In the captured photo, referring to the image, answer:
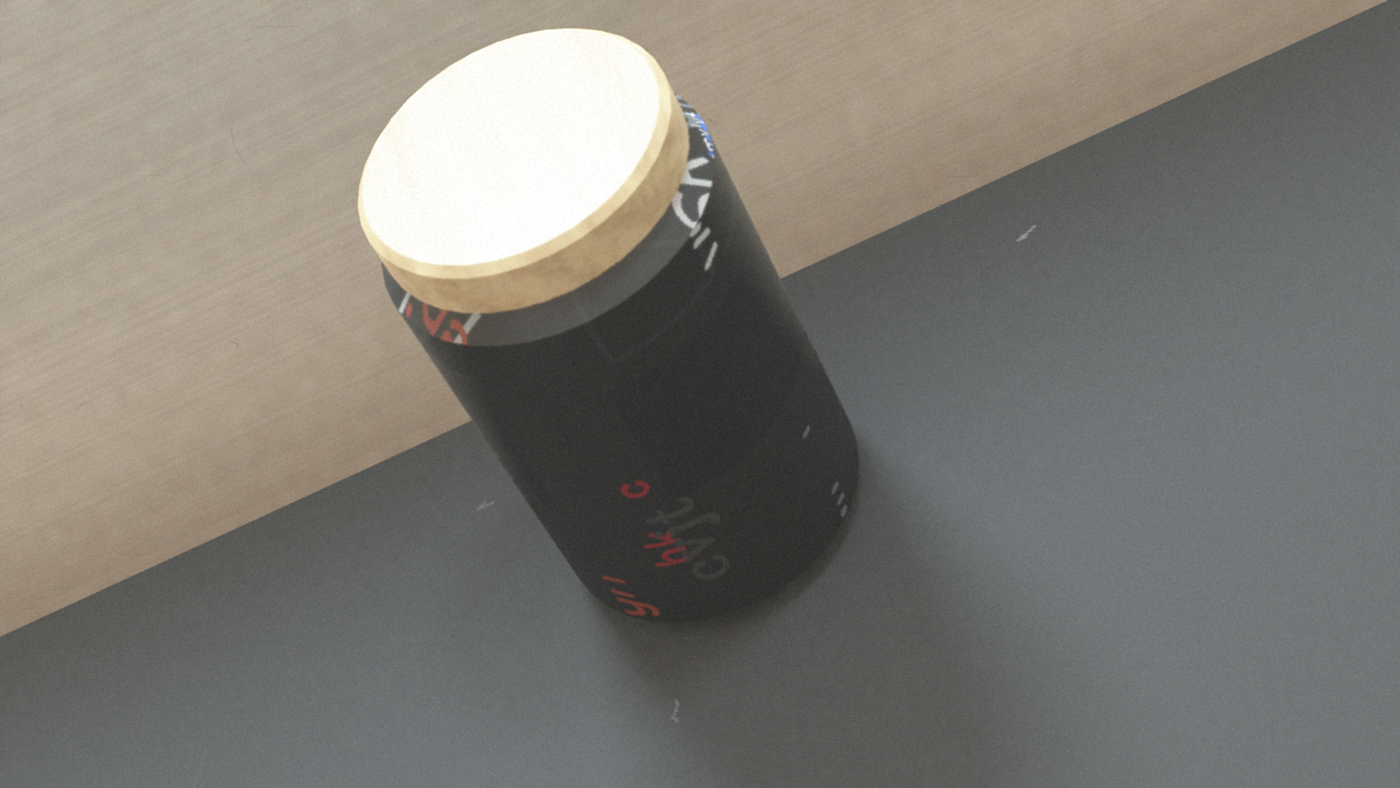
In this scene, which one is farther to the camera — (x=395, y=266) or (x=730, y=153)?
(x=730, y=153)

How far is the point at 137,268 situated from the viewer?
2.304 ft

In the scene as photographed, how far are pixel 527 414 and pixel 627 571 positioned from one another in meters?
0.060

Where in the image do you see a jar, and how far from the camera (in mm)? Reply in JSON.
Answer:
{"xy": [612, 322], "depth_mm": 491}

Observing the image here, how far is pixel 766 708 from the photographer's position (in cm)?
55.2

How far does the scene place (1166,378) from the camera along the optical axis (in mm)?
572

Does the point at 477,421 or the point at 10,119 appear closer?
the point at 477,421

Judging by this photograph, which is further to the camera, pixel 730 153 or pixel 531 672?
pixel 730 153

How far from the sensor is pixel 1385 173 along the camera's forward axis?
0.588 m

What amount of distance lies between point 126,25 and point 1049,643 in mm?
301

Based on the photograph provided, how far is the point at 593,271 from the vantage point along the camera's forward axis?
1.591ft

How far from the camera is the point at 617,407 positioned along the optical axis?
0.508 meters

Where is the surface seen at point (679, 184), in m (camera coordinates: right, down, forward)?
(-0.004, -0.043, 0.495)

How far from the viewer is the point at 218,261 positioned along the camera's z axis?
70.8 centimetres

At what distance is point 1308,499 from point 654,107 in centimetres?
17.4

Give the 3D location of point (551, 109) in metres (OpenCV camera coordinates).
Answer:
(-0.031, -0.060, 0.503)

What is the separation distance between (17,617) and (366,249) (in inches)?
7.28

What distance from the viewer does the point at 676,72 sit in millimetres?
703
